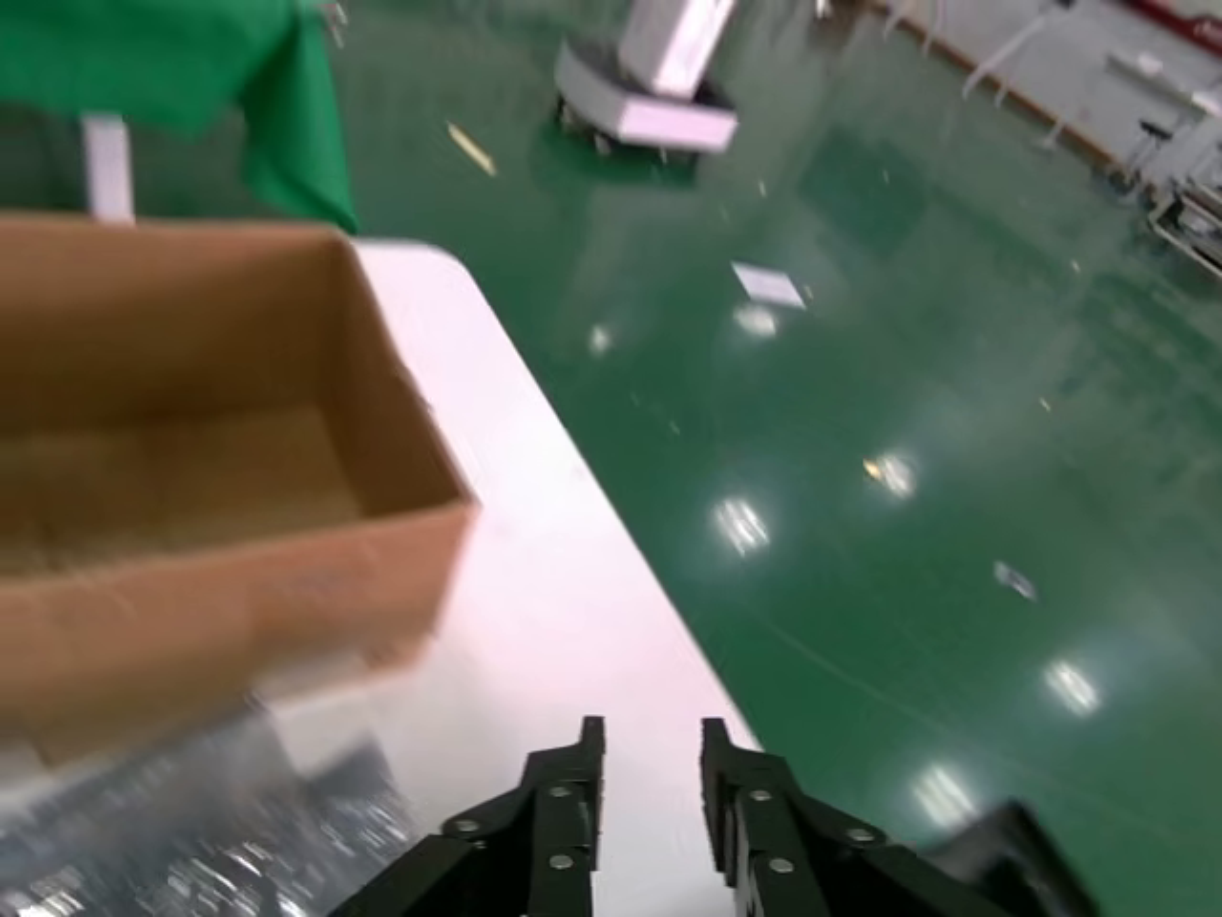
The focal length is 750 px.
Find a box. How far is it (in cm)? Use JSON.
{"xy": [235, 501], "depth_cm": 51.3}
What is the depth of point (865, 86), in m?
5.162
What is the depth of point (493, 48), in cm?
332.2
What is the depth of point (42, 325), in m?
0.428
